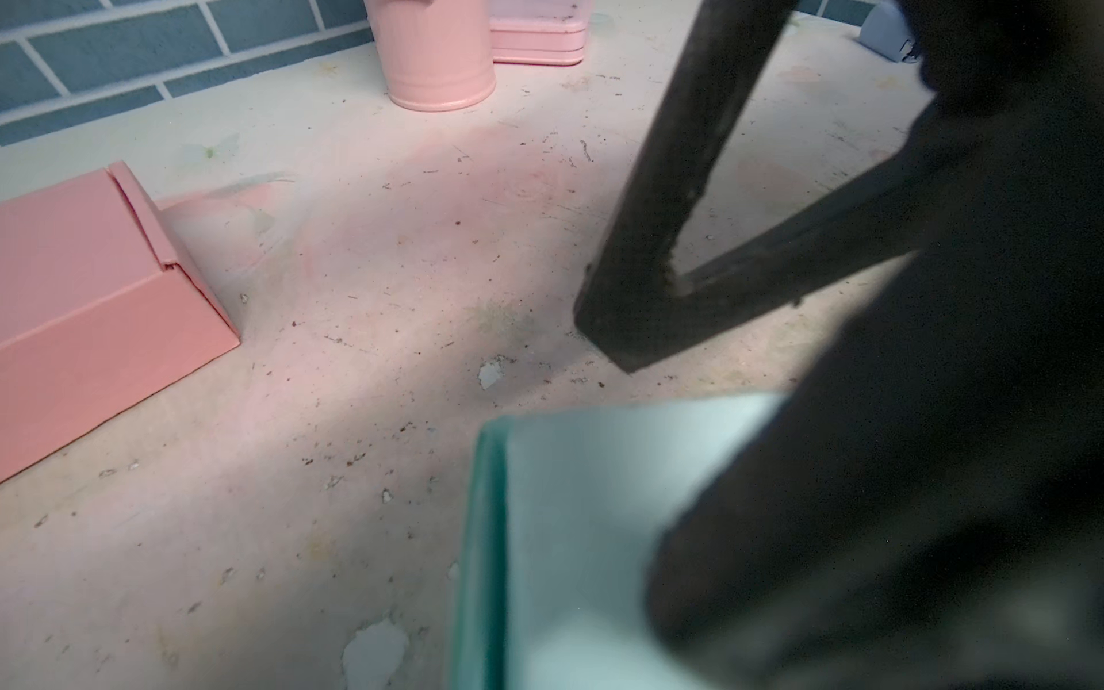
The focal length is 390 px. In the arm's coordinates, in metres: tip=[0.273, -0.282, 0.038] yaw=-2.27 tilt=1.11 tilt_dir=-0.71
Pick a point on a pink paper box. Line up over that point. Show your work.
Pink paper box: at (112, 317)
Where the gripper would land: (533, 619)
Gap right in the image: about -0.155 m
Gap up in the image: about 0.090 m
Image right, in the arm's axes = (cos(yaw), sin(yaw)) = (cos(-2.27), sin(-2.27)) = (-0.644, -0.765)
Image up, in the arm's axes = (-sin(yaw), cos(yaw)) = (0.765, -0.644)
Move = gap right * image right + gap up * image up = -0.155 * (-0.644, -0.765) + 0.090 * (0.765, -0.644) = (0.169, 0.061) m
New position = tip + move = (0.273, -0.282) + (0.169, 0.061) = (0.442, -0.221) m
Length of the move = sqrt(0.169^2 + 0.061^2) = 0.180 m
Lined up to begin with (within 0.02 m)? 0.180 >= 0.02, so no
